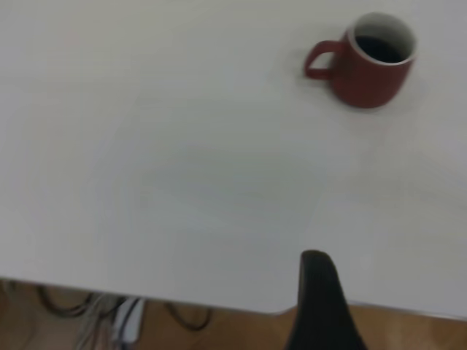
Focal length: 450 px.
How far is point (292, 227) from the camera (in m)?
0.503
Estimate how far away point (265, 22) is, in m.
0.625
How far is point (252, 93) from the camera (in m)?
0.575
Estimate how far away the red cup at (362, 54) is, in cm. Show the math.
True size ≈ 8.9 cm
Edge pixels: (341, 39), (403, 83)
Apparent size = sqrt((403 - 341)^2 + (83 - 39)^2) = 76 px
Depth = focal length * true size / apparent size = 450 * 8.9 / 76 = 52.7 cm
